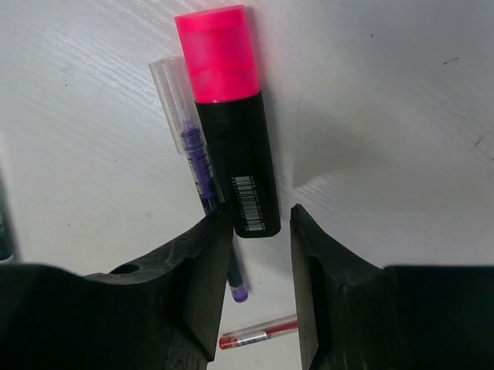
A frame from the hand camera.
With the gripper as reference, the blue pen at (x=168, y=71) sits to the left.
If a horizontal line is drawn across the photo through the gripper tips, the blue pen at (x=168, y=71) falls above it.
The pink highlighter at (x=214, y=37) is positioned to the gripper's left.
